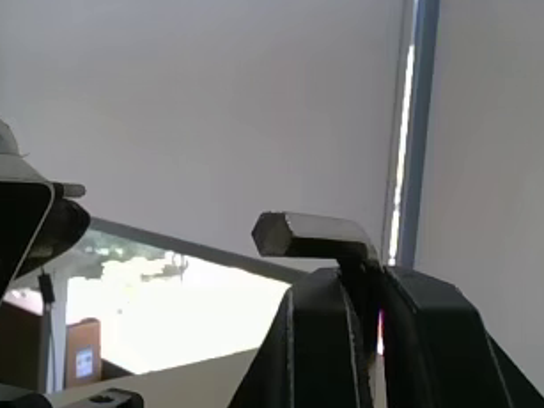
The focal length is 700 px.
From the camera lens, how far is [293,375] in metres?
0.068

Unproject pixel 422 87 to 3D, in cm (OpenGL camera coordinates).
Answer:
(19.2, 14.7, -91.3)

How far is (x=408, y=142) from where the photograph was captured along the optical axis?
91.9 centimetres

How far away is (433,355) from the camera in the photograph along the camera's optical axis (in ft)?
0.227

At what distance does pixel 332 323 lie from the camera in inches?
3.02

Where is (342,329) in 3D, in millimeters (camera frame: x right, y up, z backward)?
(8, -14, -76)

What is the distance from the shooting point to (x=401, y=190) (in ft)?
3.032

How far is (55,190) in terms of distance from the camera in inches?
5.60

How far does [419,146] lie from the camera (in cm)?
92.1

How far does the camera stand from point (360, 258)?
98 millimetres

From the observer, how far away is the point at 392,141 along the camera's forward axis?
937 millimetres
